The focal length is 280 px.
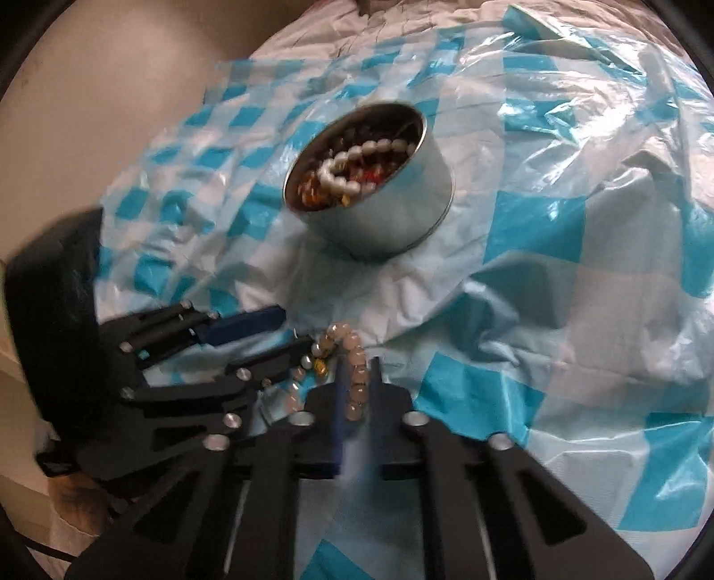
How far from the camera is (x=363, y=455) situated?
0.103m

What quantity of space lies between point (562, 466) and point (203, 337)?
189 millimetres

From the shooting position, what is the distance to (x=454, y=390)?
105mm

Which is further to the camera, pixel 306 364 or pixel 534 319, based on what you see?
pixel 306 364

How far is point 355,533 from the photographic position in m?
0.083

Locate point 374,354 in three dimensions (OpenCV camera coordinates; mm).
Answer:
(8, 26, 131)

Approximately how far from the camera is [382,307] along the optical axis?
0.466ft

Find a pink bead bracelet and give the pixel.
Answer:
(355, 357)

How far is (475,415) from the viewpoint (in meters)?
0.097

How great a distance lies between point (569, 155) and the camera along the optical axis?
0.358ft

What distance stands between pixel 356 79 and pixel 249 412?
0.418 m

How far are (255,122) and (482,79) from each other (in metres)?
0.357

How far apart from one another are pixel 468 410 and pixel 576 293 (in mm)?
65

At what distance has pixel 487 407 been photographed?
0.315 ft

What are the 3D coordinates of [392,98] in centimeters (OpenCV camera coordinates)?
(3.4, -20.1, 21.9)

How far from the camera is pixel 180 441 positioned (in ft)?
0.271

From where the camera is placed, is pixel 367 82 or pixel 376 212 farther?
pixel 367 82

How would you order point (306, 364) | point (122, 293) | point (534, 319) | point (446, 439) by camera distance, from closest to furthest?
1. point (446, 439)
2. point (534, 319)
3. point (306, 364)
4. point (122, 293)
